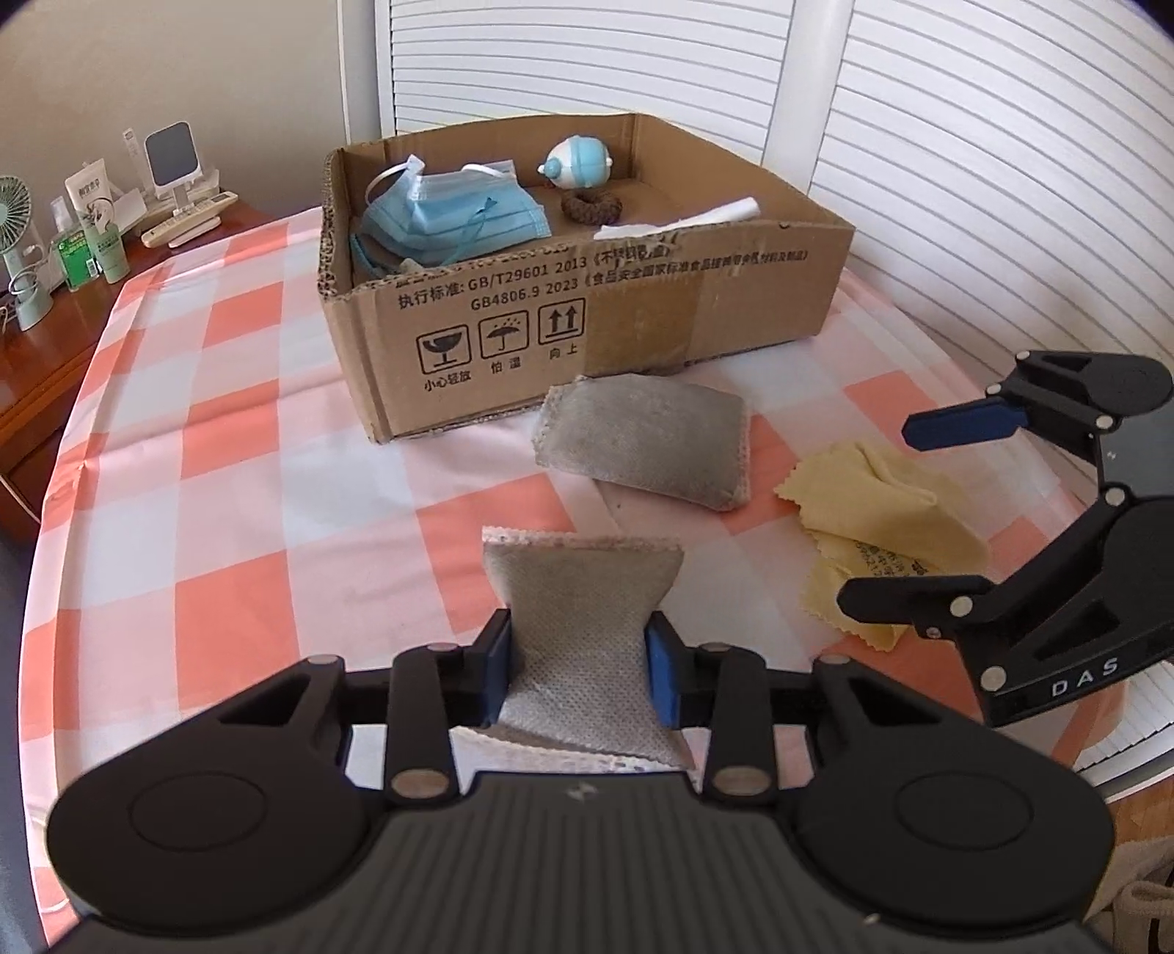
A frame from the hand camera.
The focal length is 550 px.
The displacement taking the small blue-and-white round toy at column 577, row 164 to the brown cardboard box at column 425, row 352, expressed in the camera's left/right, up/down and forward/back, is 56 millimetres left, 191 millimetres down and 155 millimetres back.
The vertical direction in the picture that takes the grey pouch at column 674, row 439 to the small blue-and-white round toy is up.
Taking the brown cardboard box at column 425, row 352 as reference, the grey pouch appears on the right side in the photo.
